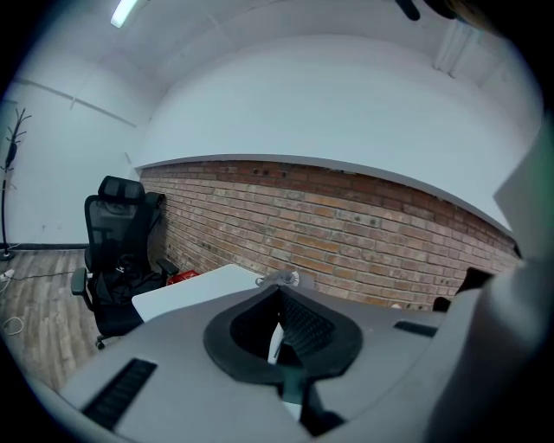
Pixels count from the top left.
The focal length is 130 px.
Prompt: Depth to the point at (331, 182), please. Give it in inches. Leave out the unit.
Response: 26.5

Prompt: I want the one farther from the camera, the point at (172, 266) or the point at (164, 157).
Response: point at (164, 157)

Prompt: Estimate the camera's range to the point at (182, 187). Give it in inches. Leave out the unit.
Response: 42.0

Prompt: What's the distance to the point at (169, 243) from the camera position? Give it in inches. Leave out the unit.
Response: 43.2

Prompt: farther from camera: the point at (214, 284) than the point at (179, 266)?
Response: No

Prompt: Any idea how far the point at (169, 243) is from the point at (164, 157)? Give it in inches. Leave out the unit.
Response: 35.1

